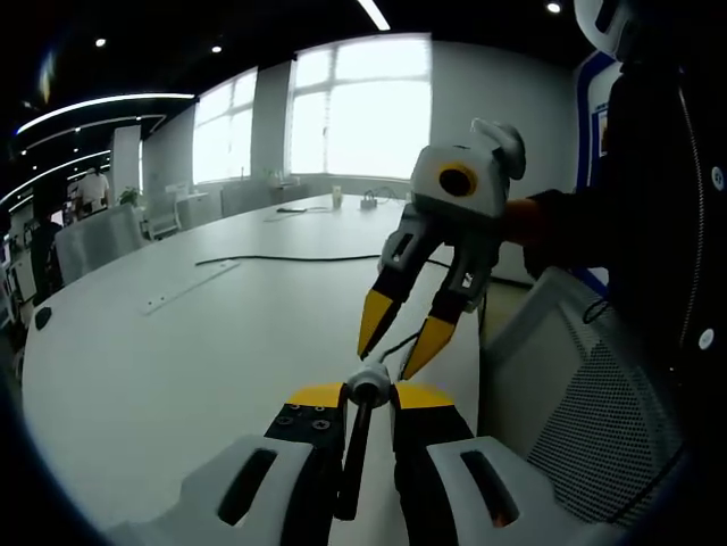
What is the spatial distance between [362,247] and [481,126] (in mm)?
602

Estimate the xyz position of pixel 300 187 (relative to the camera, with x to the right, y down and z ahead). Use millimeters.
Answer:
(-809, -1071, 2694)

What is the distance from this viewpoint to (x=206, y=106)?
292.7cm

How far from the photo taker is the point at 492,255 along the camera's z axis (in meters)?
0.17

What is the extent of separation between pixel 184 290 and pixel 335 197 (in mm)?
1291

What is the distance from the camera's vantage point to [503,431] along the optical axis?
0.626 ft

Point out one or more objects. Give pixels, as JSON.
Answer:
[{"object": "mesh chair", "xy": [591, 422]}]

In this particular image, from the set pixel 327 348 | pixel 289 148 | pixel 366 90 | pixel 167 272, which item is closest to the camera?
pixel 327 348

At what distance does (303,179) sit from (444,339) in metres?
3.03

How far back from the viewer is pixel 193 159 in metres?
3.47

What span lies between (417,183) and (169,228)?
377.3 cm

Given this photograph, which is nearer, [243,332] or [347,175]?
[243,332]

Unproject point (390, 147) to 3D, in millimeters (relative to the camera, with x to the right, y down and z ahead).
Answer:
(246, -1375, 2313)

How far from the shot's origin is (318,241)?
777 mm

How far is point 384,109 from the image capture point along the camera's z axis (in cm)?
214.9

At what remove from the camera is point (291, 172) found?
284.7cm

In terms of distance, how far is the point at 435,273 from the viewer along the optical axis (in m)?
0.59

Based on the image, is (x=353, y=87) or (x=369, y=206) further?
(x=353, y=87)
